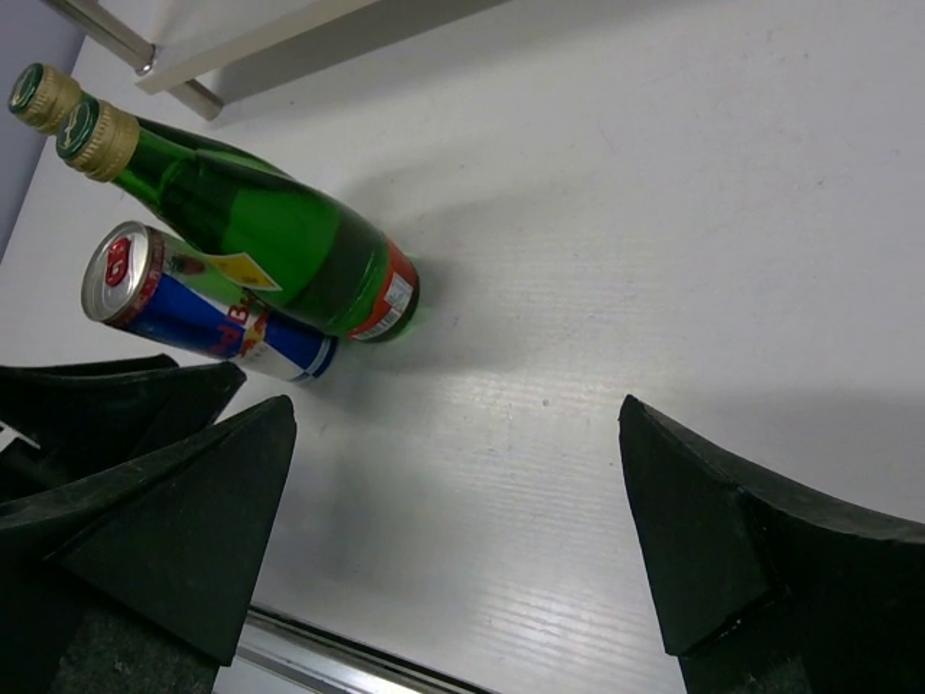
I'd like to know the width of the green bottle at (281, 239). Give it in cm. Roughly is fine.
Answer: approximately 5 cm
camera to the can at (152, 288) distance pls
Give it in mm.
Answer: approximately 257 mm
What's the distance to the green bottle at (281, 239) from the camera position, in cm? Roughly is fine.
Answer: approximately 25 cm
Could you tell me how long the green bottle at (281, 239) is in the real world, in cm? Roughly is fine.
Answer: approximately 18 cm
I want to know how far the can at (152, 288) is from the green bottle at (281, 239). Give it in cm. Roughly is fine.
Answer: approximately 6 cm
